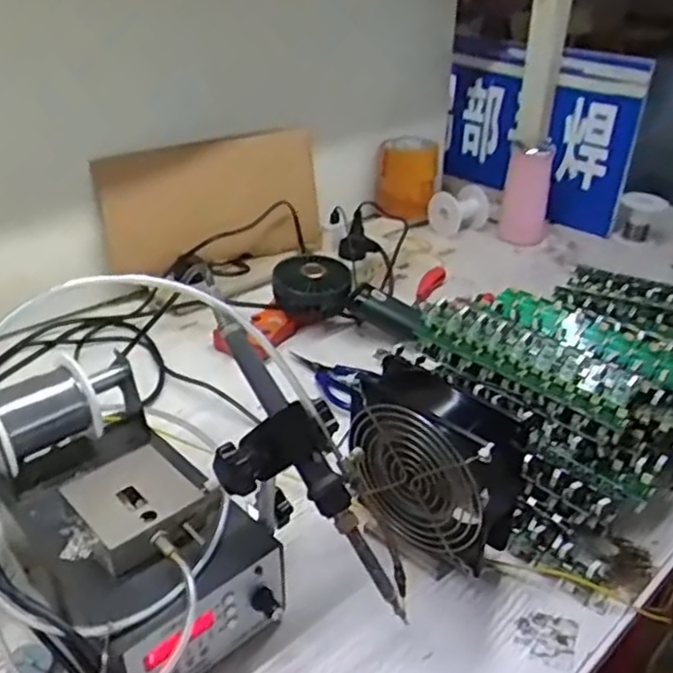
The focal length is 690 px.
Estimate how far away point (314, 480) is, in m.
0.378
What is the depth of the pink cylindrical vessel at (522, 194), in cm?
98.5
